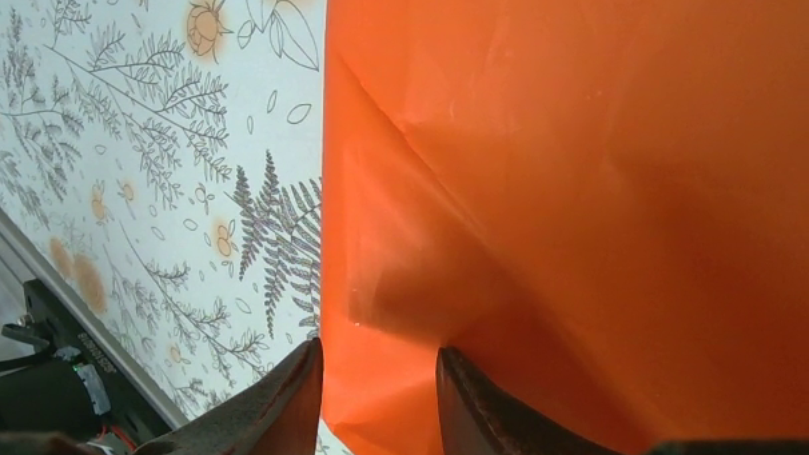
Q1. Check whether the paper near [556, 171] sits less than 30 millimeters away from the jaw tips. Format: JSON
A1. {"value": false}

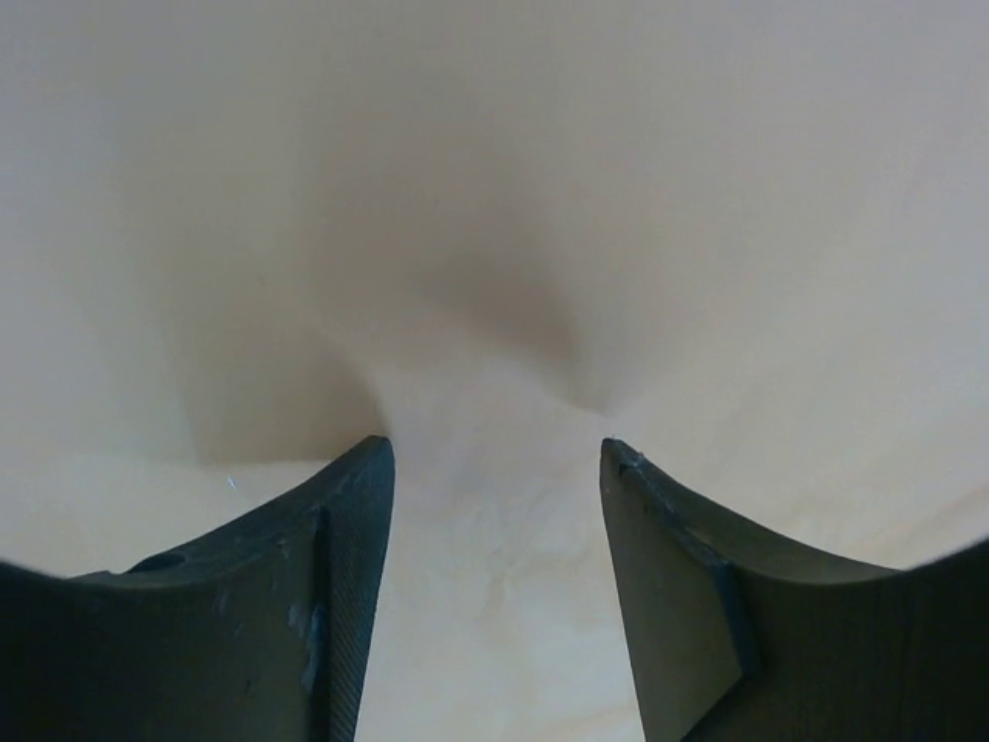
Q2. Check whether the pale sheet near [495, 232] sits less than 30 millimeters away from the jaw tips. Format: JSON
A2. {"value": false}

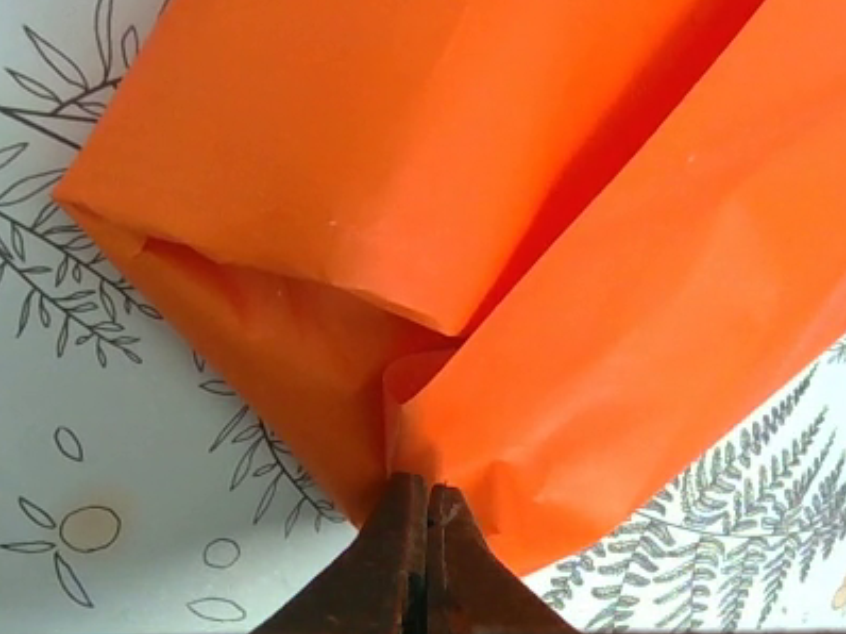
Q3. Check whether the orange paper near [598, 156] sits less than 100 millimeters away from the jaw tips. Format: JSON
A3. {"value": true}

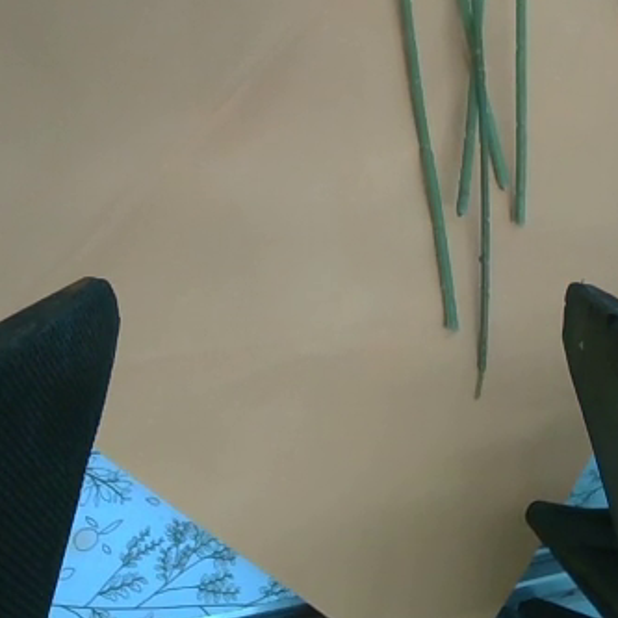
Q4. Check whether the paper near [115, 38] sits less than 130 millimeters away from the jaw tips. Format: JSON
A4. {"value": false}

